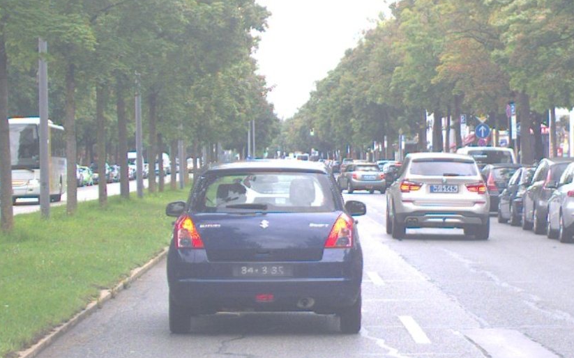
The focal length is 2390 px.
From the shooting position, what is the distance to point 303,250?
64.0 ft

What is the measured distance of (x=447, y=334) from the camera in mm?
20429

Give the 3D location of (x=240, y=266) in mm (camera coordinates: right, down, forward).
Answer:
(-379, 714, 19629)

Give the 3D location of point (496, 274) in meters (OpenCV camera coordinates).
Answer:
(2.70, 1.23, 30.75)

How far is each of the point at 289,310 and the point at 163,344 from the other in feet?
3.51

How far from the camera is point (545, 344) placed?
64.5 feet

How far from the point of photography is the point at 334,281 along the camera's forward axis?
19.5 metres

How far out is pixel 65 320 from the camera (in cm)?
2008

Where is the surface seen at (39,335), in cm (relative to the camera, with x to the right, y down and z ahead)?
(-188, 118, 1816)

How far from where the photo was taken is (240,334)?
20.4 metres

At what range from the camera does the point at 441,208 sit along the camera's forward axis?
44.5 meters

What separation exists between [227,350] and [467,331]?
282cm

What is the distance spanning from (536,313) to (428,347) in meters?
4.60

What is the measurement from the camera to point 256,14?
208 ft

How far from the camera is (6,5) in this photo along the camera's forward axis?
34.0m
